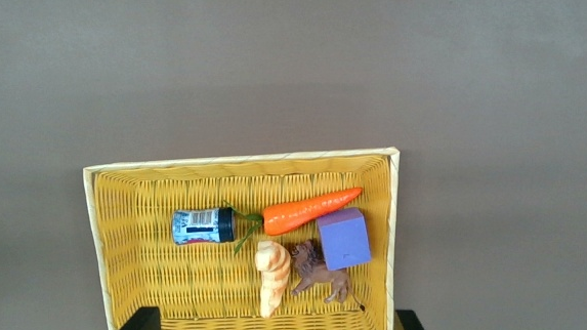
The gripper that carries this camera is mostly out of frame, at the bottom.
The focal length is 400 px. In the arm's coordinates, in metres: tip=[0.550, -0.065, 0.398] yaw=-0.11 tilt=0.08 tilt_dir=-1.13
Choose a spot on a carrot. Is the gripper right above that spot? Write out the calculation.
Carrot: pixel (283, 217)
Going straight down, the gripper lands at: (284, 168)
Gap right in the image ≈ -0.004 m
Gap up in the image ≈ -0.066 m
Image right, in the arm's axes = (cos(yaw), sin(yaw)) = (cos(-0.11), sin(-0.11)) = (0.994, -0.110)
Image up, in the arm's axes = (-sin(yaw), cos(yaw)) = (0.110, 0.994)
Move = gap right × image right + gap up × image up = -0.004 × (0.994, -0.110) + (-0.066) × (0.110, 0.994) = (-0.011, -0.065) m
New position = tip + move = (0.550, -0.065) + (-0.011, -0.065) = (0.539, -0.130) m
Distance to move = √((-0.011)² + (-0.065)²) = 0.066 m
Lined up (within 0.02 m)? 0.066 ≥ 0.02, so no
